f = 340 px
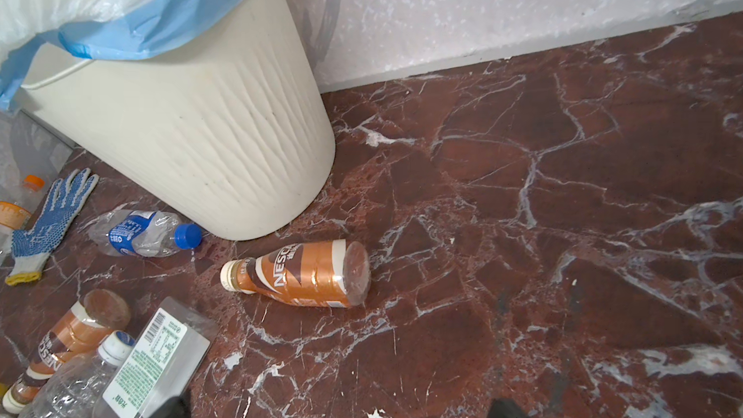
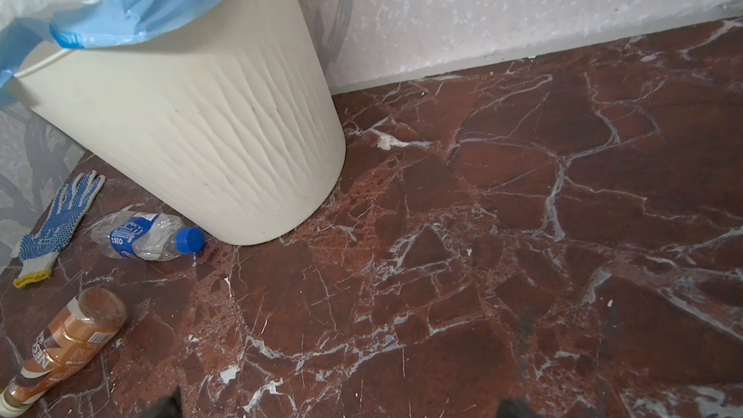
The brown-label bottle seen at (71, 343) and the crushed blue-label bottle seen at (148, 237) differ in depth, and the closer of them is the brown-label bottle.
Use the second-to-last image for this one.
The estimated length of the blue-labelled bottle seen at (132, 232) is 6 inches.
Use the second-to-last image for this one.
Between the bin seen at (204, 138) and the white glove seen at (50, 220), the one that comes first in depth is the bin.
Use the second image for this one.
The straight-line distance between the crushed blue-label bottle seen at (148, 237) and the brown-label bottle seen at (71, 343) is 5 inches.
